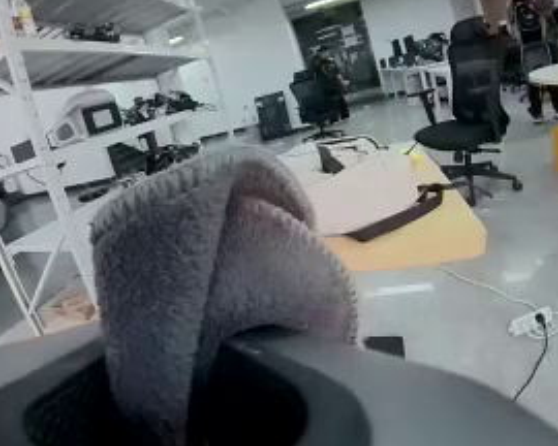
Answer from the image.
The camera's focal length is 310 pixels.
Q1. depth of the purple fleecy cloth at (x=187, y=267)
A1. That's 0.07 m.

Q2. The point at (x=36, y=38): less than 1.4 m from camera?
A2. yes

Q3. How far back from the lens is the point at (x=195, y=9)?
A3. Approximately 2.14 m.

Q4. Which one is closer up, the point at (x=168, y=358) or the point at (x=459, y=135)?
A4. It looks like the point at (x=168, y=358) is nearer.

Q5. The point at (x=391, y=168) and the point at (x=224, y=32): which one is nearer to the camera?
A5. The point at (x=391, y=168) is the nearer one.

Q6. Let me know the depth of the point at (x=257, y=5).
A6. I'd say 5.19 m.

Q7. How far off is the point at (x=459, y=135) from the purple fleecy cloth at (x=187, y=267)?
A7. It's about 2.40 m.

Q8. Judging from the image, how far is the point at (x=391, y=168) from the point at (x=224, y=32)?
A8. Just about 6.15 m.

